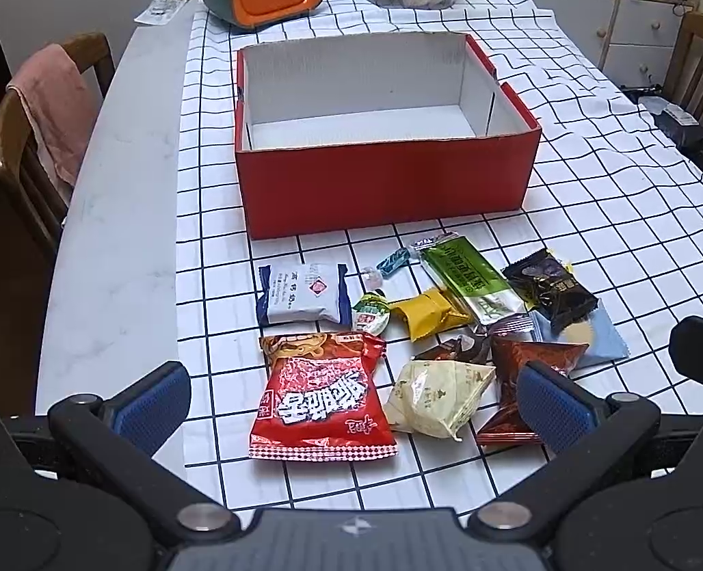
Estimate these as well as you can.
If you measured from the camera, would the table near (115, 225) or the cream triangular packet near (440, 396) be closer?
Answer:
cream triangular packet
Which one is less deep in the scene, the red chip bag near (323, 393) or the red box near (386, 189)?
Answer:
red chip bag
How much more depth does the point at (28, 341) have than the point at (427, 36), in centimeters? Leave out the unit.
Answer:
75.3
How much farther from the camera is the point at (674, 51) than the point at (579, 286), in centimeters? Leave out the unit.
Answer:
67.7
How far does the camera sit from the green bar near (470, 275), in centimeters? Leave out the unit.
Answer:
43.2
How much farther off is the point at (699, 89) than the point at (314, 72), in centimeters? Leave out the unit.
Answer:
49.2
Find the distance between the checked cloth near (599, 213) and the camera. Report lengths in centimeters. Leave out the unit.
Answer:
51.7
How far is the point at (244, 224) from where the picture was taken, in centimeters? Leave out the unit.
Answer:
50.5
